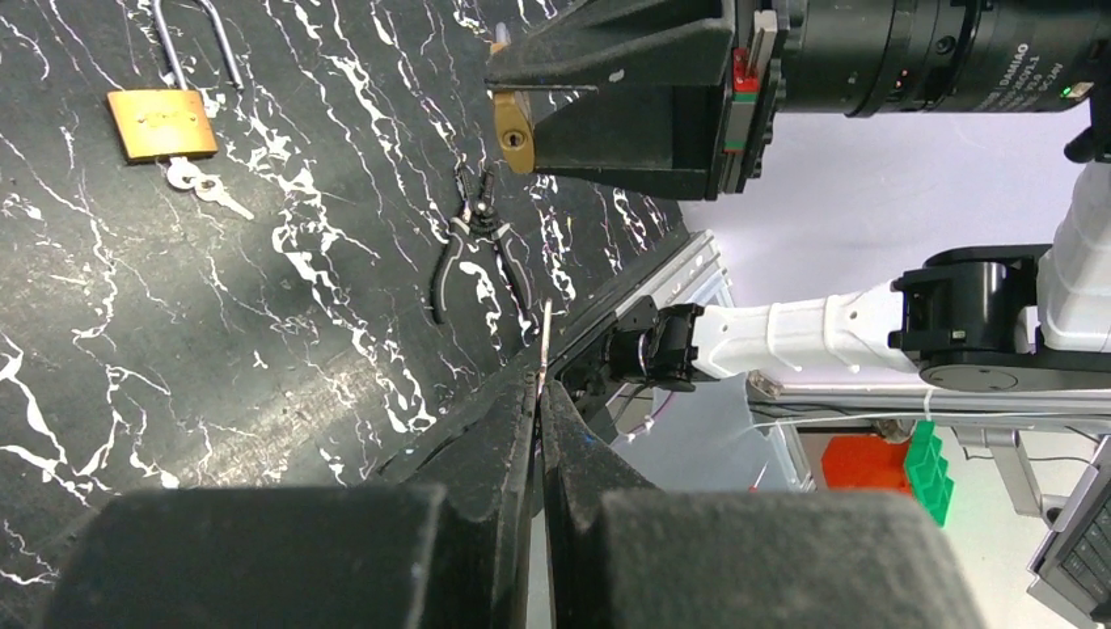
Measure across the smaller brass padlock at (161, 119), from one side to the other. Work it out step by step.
True size ≈ 4.7 cm
Edge pixels: (160, 89), (164, 156)
Size in pixels = √((164 - 160)² + (156 - 89)²) = 67 px
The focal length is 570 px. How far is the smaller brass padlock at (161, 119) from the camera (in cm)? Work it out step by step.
Depth = focal length × true size / size in pixels = 570 × 4.7 / 67 = 40.0 cm
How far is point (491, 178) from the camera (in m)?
0.597
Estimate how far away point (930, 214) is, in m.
0.658
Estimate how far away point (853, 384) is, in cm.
83.1
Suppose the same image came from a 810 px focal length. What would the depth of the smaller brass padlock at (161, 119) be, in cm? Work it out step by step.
Depth = focal length × true size / size in pixels = 810 × 4.7 / 67 = 56.8 cm
